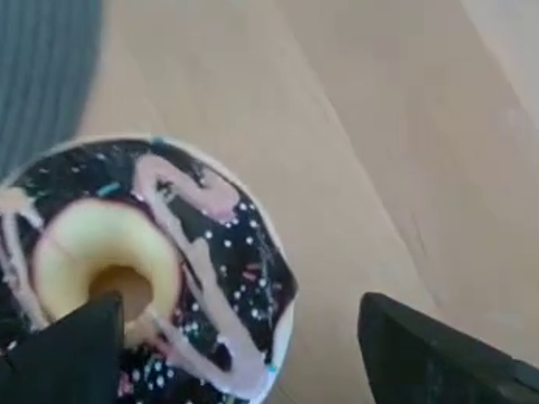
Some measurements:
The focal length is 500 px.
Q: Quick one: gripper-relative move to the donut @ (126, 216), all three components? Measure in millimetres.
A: left: 26 millimetres / up: 23 millimetres / forward: 7 millimetres
